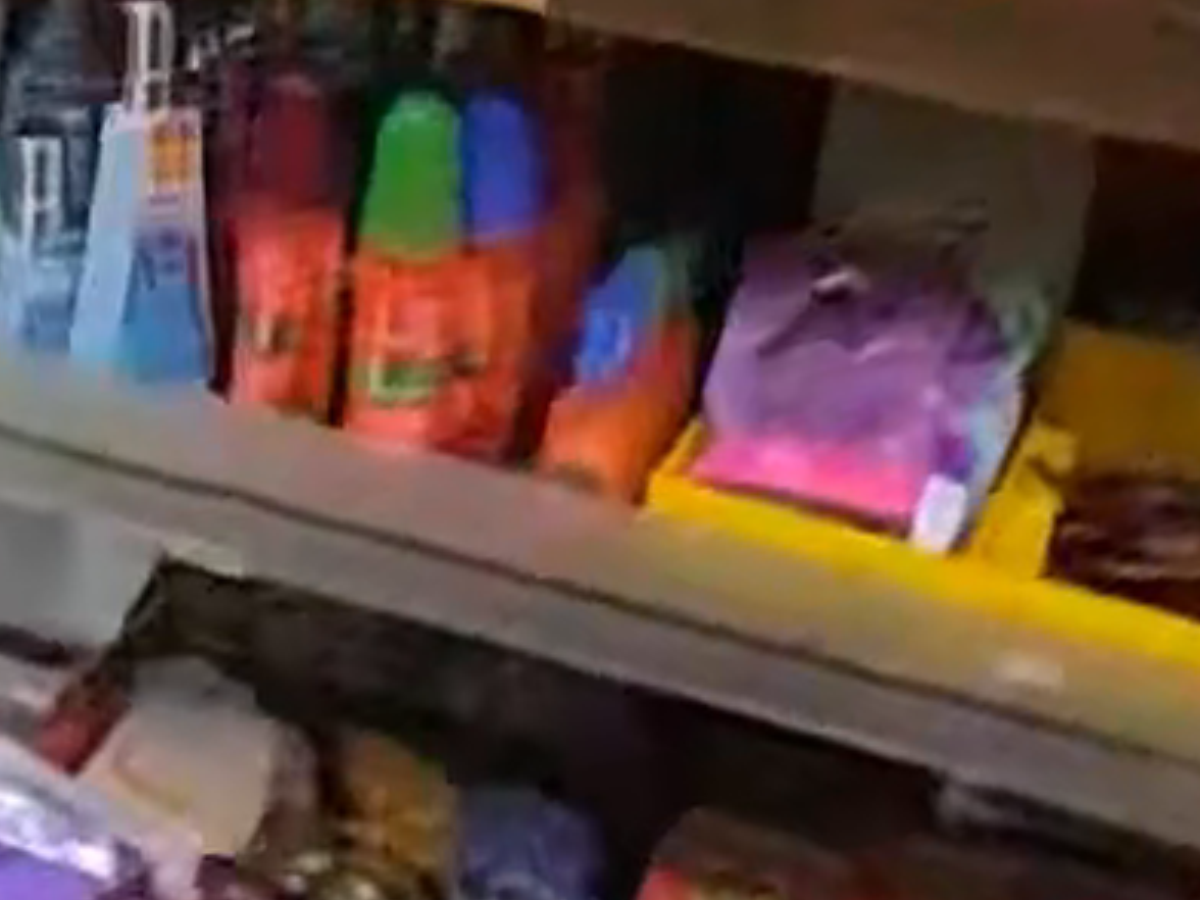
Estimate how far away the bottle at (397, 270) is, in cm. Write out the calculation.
Edges: (419, 84), (402, 451)
Actual size: about 13.7 cm
Apparent size = sqrt((419 - 402)^2 + (451 - 84)^2) = 367 px
Focal length: about 2330 px
Distance = focal length * actual size / apparent size = 2330 * 13.7 / 367 = 87.0 cm
